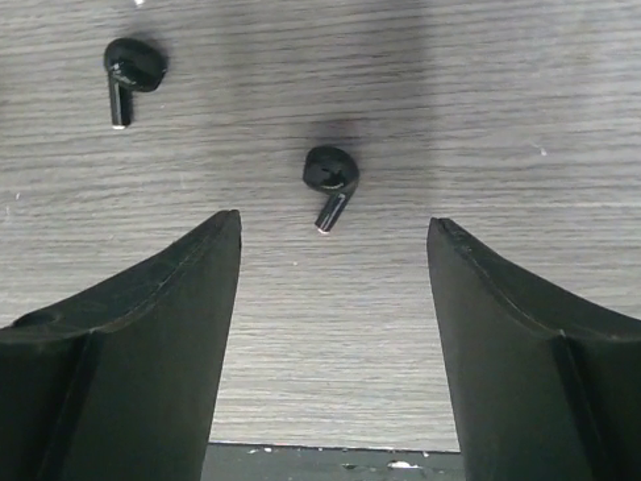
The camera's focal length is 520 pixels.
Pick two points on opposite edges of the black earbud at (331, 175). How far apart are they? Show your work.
Physical span: about 2.8 cm
Edges: (331, 146), (331, 228)
Span in the image = 228 - 146 = 82 px
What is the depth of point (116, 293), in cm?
9.0
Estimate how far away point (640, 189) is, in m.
0.16
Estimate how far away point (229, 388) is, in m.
0.21
